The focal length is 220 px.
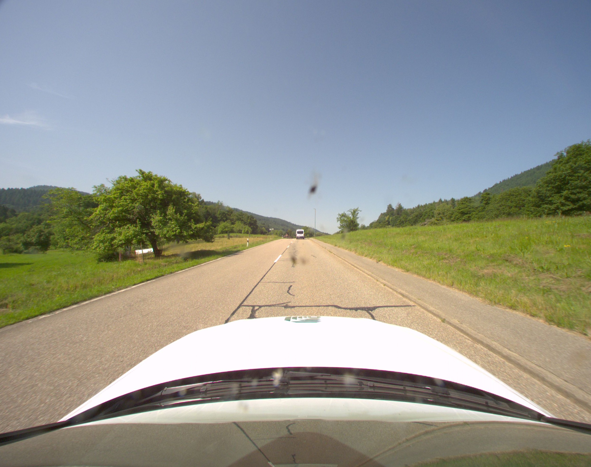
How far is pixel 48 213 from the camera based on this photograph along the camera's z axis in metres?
23.2

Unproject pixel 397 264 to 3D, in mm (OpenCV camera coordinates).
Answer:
(3937, 1282, 8935)

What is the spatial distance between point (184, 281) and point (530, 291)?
29.8 ft

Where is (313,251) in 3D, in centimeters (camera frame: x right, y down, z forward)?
(114, 160, 1821)

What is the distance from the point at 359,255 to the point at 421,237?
12.3 feet

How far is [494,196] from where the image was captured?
68.0 m

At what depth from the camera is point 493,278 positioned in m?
5.08

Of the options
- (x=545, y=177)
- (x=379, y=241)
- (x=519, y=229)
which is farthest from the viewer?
(x=545, y=177)

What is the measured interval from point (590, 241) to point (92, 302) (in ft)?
38.9

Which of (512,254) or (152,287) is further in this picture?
(152,287)

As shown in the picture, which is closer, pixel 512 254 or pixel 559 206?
pixel 512 254

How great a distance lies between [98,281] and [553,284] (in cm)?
1266

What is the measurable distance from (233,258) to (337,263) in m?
7.09

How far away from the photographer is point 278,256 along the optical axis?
15033mm

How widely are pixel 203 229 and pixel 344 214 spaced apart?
4198cm

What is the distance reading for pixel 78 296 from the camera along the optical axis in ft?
18.2

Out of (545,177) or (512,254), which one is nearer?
(512,254)

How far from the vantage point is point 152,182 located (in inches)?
575

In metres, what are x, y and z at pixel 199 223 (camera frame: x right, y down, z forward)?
(-7.02, -0.60, 15.50)

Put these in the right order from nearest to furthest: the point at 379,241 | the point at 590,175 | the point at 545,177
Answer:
the point at 379,241
the point at 590,175
the point at 545,177

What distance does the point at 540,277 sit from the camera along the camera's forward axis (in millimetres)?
4479

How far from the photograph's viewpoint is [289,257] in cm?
1473

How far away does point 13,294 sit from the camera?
6129mm
